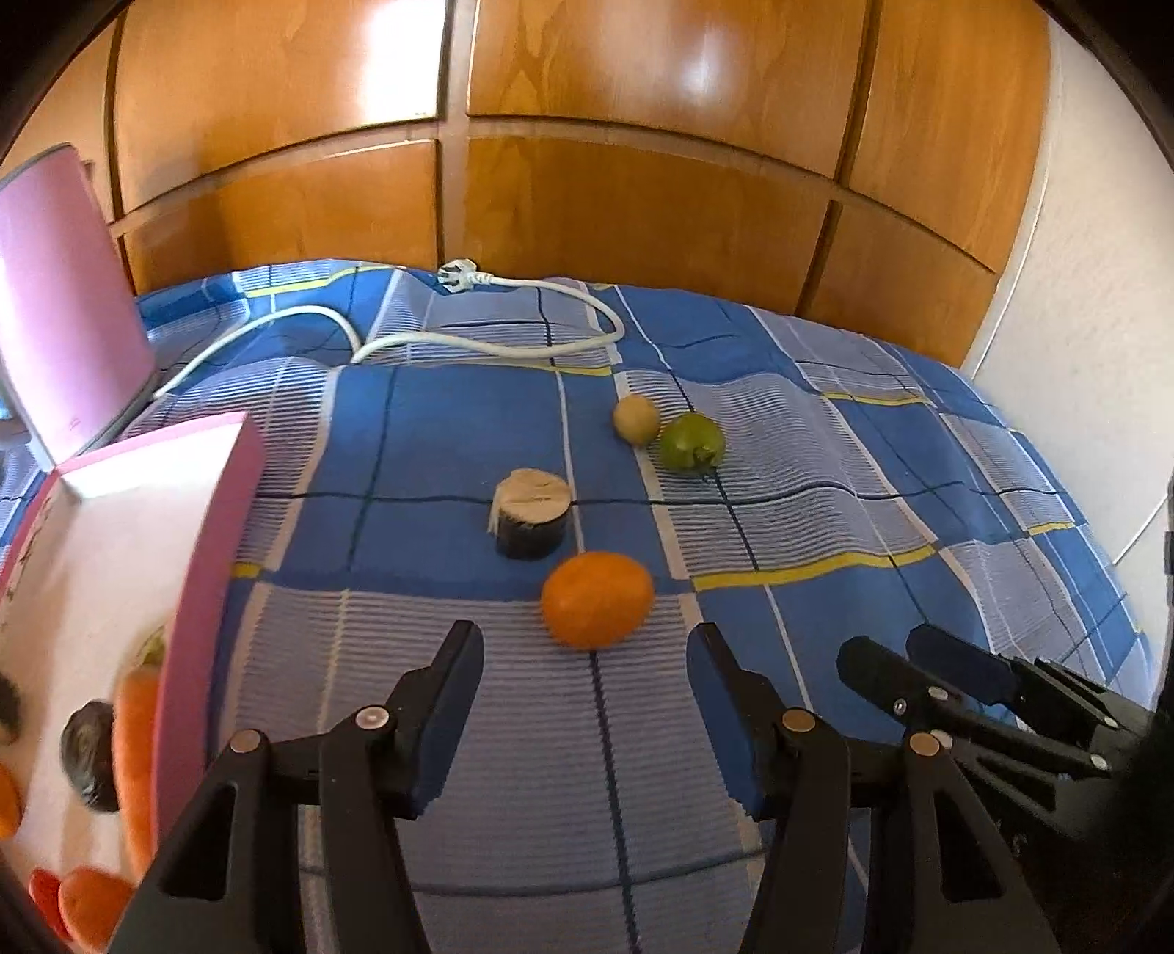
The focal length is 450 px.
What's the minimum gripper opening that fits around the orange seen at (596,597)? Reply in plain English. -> Around 0.038 metres across.
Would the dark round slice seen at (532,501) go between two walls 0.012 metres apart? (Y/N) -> N
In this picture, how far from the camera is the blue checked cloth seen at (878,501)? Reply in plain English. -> It's 0.230 metres away.
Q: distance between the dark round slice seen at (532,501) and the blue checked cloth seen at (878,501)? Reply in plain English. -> I'd say 0.207 metres.
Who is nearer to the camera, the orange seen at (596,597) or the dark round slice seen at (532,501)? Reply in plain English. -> That's the orange.
